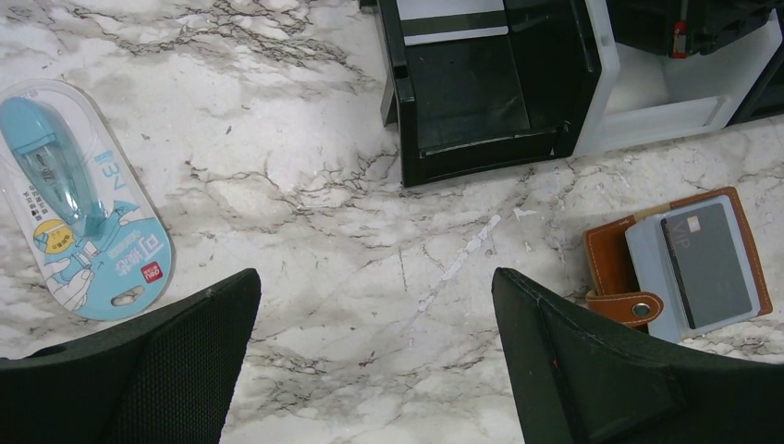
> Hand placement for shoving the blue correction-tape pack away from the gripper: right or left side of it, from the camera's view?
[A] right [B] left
[A] right
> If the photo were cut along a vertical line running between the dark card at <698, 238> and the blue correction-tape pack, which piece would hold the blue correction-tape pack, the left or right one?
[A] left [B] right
[A] left
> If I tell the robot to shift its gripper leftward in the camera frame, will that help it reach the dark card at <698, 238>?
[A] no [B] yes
[A] no
